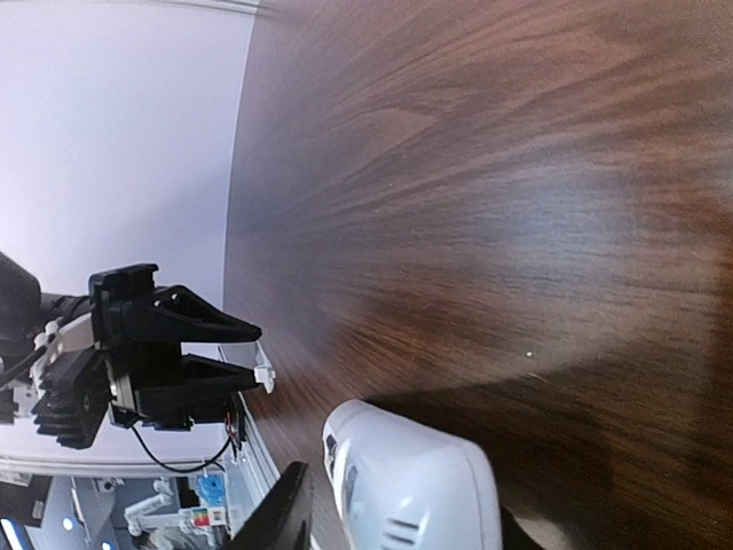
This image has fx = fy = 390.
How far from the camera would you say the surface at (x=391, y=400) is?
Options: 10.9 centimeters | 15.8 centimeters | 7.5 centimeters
15.8 centimeters
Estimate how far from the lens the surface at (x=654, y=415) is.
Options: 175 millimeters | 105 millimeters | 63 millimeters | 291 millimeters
63 millimeters
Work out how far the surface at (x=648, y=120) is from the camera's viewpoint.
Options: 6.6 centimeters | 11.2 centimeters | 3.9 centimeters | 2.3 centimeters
6.6 centimeters
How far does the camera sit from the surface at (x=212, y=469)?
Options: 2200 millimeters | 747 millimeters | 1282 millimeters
747 millimeters
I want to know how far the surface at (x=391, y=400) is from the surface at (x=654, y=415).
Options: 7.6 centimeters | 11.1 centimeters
11.1 centimeters
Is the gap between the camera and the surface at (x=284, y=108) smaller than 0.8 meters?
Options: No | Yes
Yes
